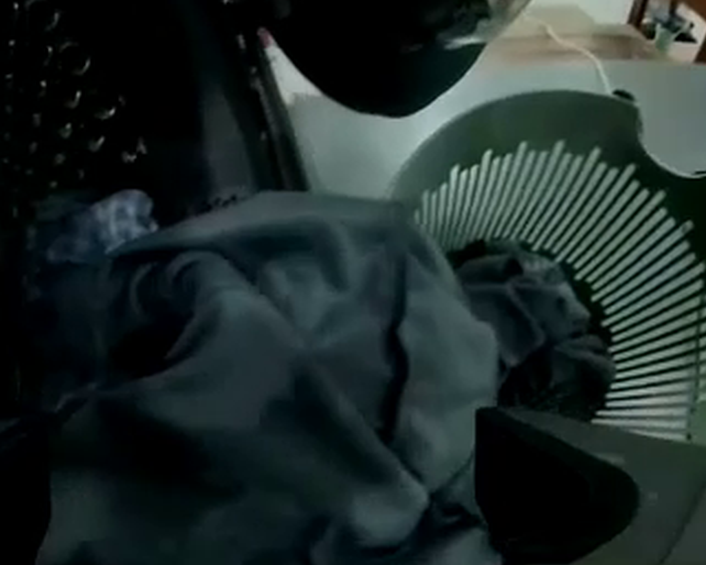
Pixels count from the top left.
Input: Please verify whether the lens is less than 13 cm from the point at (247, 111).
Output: no
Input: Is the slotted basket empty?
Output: No, there is dark fabric inside it.
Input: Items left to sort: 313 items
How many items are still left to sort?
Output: 313 items
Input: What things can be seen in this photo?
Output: Dark cloth, a slotted basket with fabric in it, a bluish patterned cloth, a perforated dark surface and black gripper parts.
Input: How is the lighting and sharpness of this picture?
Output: The picture is dim and somewhat blurry, with deep shadows on the left.
